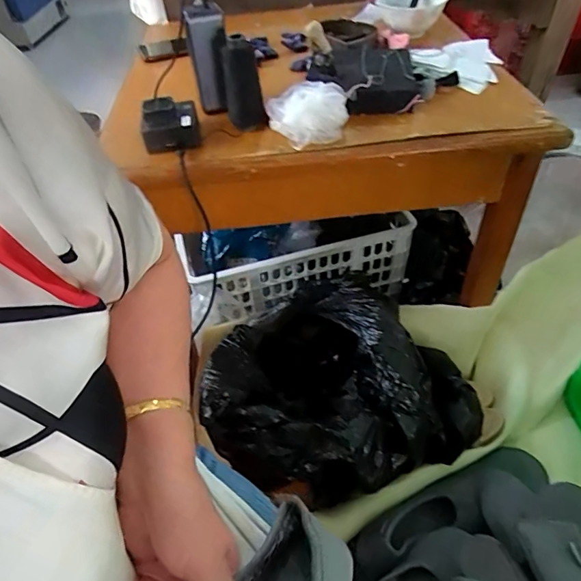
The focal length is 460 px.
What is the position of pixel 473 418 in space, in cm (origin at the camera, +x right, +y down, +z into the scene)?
(29.3, 20.5, 72.8)

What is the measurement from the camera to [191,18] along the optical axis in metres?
0.594

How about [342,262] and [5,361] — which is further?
[342,262]

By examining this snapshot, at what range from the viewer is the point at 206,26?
605 millimetres

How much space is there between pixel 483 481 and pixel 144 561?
1.928ft

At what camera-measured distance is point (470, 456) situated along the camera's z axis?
77.3 centimetres

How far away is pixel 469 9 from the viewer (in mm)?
1092

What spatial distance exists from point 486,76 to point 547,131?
0.562 feet

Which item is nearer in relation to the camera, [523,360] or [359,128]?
[359,128]

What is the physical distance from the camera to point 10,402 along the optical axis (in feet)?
0.641

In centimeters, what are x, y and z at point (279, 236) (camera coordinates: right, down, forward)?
(-2.2, -11.2, 94.7)

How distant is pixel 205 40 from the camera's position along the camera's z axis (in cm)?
61.3

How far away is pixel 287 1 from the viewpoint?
41.75 inches

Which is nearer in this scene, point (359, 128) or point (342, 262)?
point (359, 128)

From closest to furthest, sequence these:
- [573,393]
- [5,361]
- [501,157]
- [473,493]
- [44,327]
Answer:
1. [5,361]
2. [44,327]
3. [501,157]
4. [473,493]
5. [573,393]

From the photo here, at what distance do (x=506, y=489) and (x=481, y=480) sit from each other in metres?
0.036

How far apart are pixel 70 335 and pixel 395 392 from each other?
0.535 meters

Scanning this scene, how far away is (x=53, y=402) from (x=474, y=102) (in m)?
0.666

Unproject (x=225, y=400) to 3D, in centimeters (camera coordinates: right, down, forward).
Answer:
(-9.0, 15.2, 62.9)

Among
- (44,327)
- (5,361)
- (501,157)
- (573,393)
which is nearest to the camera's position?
(5,361)

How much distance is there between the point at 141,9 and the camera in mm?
1034

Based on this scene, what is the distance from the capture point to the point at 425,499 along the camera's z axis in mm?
719

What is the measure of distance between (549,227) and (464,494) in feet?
2.519
